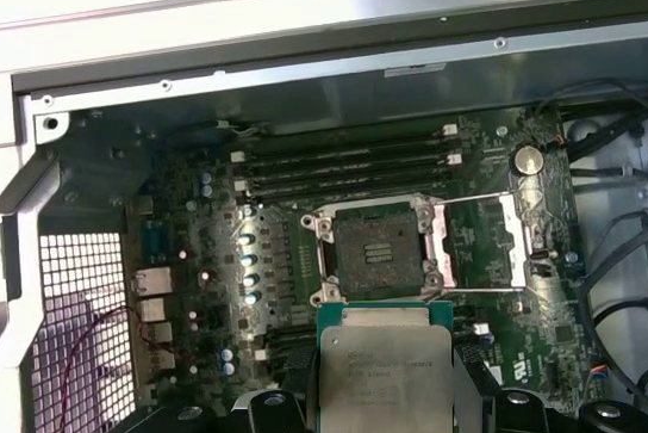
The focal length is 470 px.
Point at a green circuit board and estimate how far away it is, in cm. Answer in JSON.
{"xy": [232, 204], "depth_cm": 33.8}
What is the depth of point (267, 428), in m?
0.095
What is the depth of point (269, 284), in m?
0.332
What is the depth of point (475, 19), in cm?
19.2
